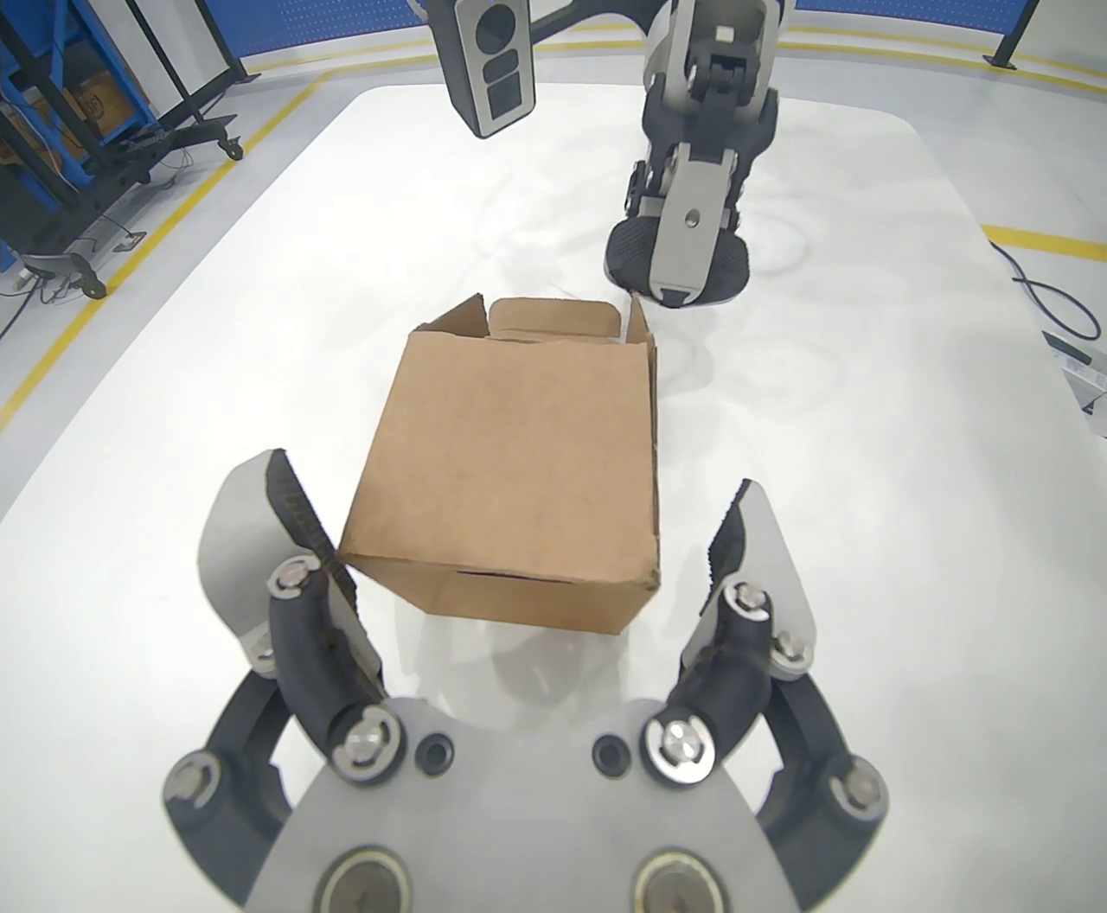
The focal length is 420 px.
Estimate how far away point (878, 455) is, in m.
0.197
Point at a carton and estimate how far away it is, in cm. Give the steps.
Position in the image: (519, 468)
Edges: (367, 457), (656, 468)
Size in the image = √((656 − 367)² + (468 − 457)²) = 289 px
Real size ≈ 7.9 cm
Depth = focal length × real size ÷ size in the image = 420 × 7.9 ÷ 289 = 11.5 cm
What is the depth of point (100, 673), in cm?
16.5
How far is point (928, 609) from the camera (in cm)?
16.0
